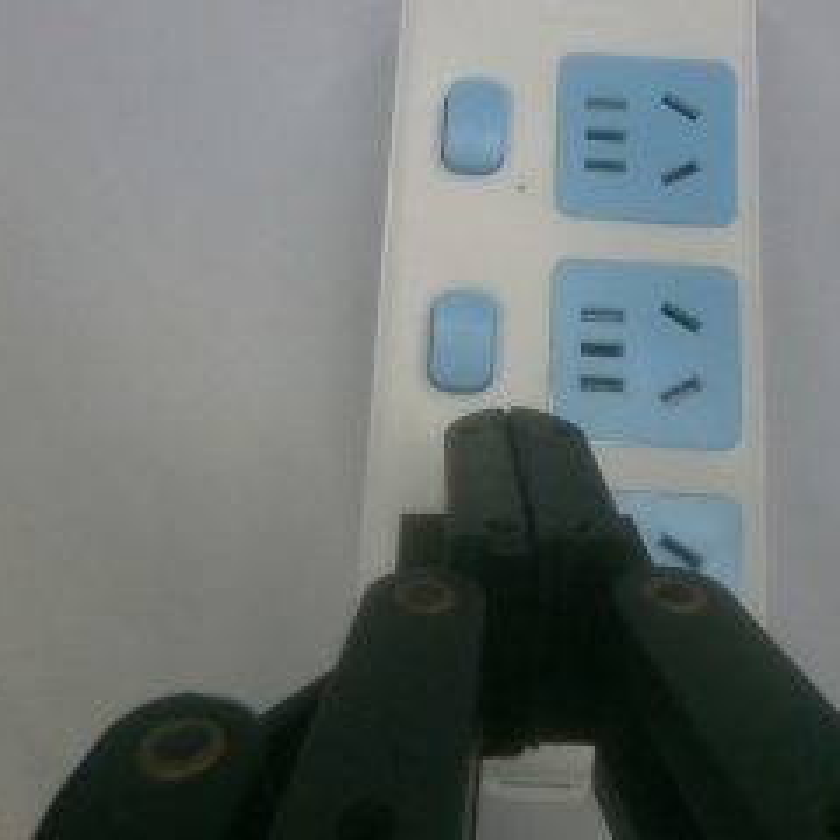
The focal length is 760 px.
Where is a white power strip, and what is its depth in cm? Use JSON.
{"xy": [572, 292], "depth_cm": 14.0}
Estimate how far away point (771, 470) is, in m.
0.165
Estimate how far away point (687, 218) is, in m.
0.143
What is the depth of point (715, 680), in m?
0.061
